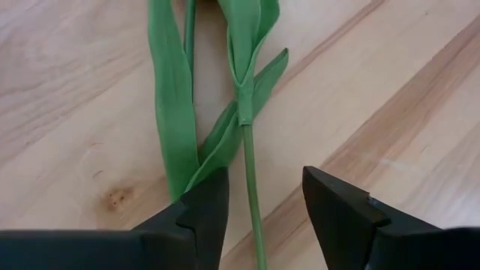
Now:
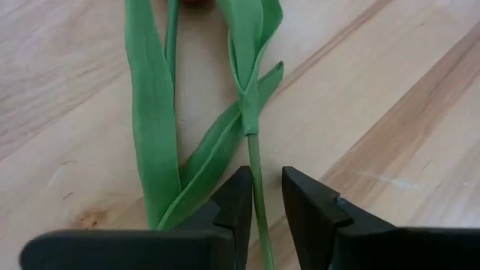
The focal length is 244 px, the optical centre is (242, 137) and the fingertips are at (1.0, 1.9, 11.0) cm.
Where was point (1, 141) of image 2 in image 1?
[36, 124]
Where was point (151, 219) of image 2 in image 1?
[174, 194]
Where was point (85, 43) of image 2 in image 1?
[108, 32]
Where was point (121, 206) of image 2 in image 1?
[146, 183]
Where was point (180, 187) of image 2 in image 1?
[199, 166]
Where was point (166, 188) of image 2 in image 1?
[186, 167]
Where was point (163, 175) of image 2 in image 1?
[184, 156]
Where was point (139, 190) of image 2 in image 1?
[162, 169]
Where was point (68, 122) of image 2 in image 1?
[95, 107]
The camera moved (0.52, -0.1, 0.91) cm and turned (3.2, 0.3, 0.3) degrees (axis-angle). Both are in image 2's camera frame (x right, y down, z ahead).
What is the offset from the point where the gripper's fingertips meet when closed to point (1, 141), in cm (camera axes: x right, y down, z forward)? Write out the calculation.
In image 1: (36, 124)
Lens distortion: small
Corrected for the turn = (36, 124) rotated by (-3.2, -0.3, -0.3) degrees = (34, 139)
Disparity in x = 34 - 1 = 33 px
Pixels from centre = 34 - 242 = -208 px
Depth = (focal length * move right - pixels from centre * move ahead) / disparity = (244 * 0.52 - (-208) * 0.91) / 33 = (126.88 - (-189.28)) / 33 = 316.16 / 33 = 9.6 cm
Right of the camera = (x - centre x) * depth / focal length = (1 - 242) * 9.6 / 244 = -9.5 cm
Down from the camera = (y - centre y) * depth / focal length = (141 - 137) * 9.6 / 244 = 0.2 cm
From the fingertips = (right, down, depth) - fingertips = (-9.5, 0.2, 9.6) - (1.0, 1.9, 11.0) = (-10.5, -1.7, -1.4) cm
Would closing now pinch that exact spot? no
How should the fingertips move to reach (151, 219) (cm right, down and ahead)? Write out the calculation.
In image 1: (174, 194)
Lens distortion: small
Corrected for the turn = (174, 194) rotated by (-3.2, -0.3, -0.3) degrees = (172, 209)
Disparity in x = 172 - 151 = 21 px
Pixels from centre = 172 - 242 = -70 px
Depth = (focal length * move right - pixels from centre * move ahead) / disparity = (244 * 0.52 - (-70) * 0.91) / 21 = (126.88 - (-63.7)) / 21 = 190.58 / 21 = 9.1 cm
Right of the camera = (x - centre x) * depth / focal length = (151 - 242) * 9.1 / 244 = -3.4 cm
Down from the camera = (y - centre y) * depth / focal length = (219 - 137) * 9.1 / 244 = 3.1 cm
From the fingertips = (right, down, depth) - fingertips = (-3.4, 3.1, 9.1) - (1.0, 1.9, 11.0) = (-4.4, 1.2, -1.9) cm
Would closing now pinch that exact spot? maybe
